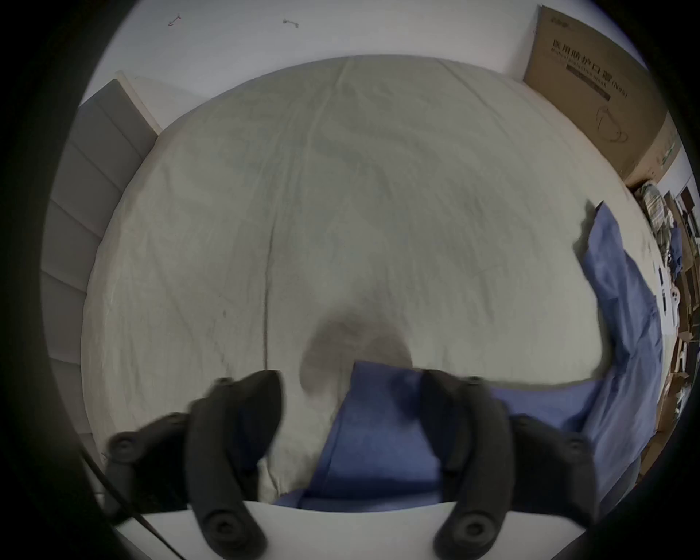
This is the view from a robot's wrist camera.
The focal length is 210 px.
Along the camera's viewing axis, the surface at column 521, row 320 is 12.9 cm out.
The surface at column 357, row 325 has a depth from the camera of 14.3 cm.
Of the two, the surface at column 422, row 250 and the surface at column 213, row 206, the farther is the surface at column 213, row 206.
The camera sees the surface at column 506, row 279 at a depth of 14.2 cm.
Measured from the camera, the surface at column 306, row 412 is 12.4 cm away.
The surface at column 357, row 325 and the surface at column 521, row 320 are 13.6 cm apart.
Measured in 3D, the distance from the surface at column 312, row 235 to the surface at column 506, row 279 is 17.0 cm.
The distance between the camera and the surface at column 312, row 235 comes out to 17.1 cm.
